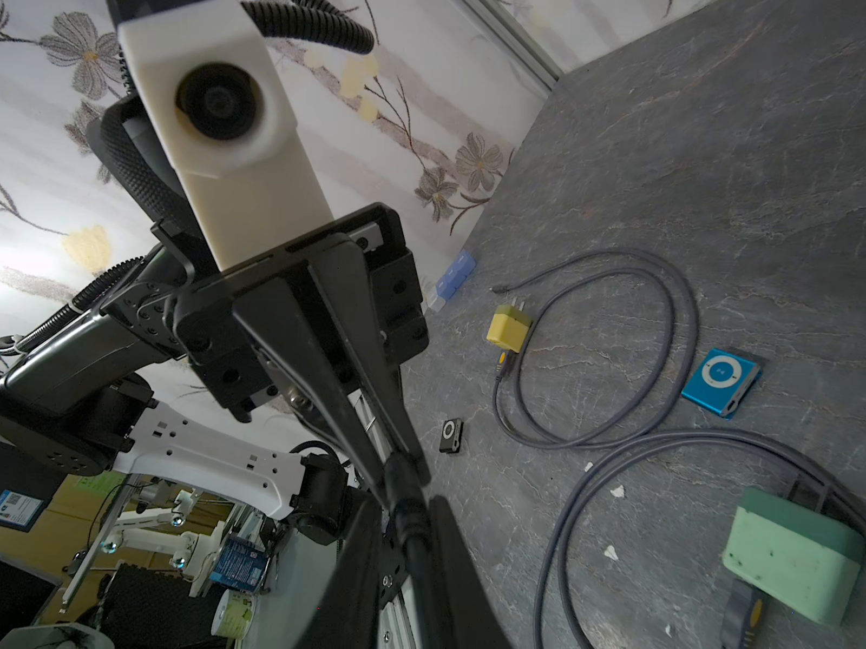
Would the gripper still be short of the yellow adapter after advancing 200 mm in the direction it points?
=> yes
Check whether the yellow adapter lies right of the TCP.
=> yes
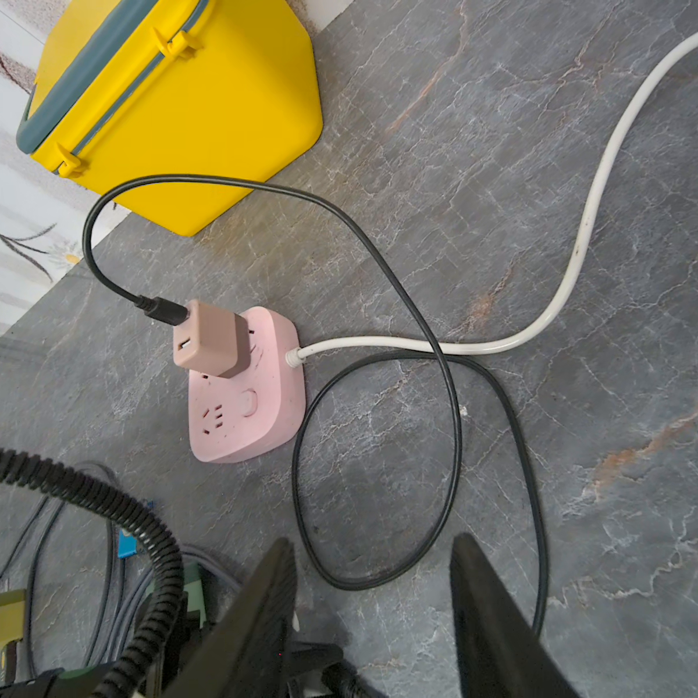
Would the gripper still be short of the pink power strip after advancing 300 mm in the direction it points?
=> no
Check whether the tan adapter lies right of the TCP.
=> no
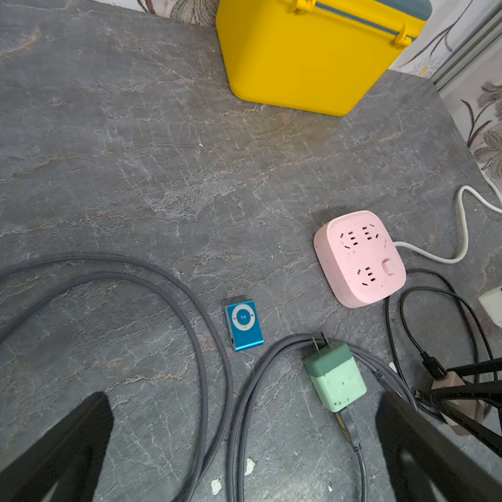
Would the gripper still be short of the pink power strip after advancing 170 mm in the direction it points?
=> yes
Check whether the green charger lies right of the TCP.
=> yes
